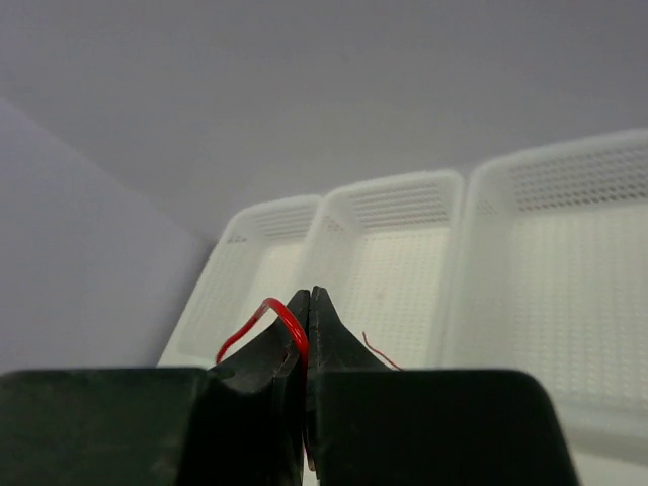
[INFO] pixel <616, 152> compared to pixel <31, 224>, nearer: pixel <616, 152>
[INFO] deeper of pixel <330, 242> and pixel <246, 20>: pixel <330, 242>
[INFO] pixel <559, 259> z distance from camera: 546 millimeters
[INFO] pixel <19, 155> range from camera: 783 millimeters
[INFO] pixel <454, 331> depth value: 470 millimeters
